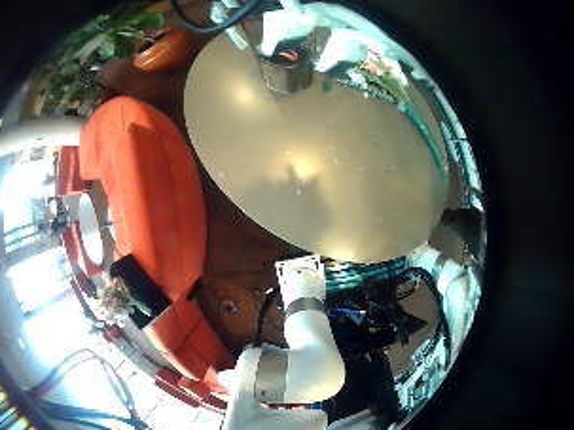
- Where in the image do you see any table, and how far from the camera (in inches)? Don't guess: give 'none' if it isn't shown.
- (321, 163), 12.2 inches
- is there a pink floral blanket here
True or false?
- False
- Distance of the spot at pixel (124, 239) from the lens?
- 21.4 inches
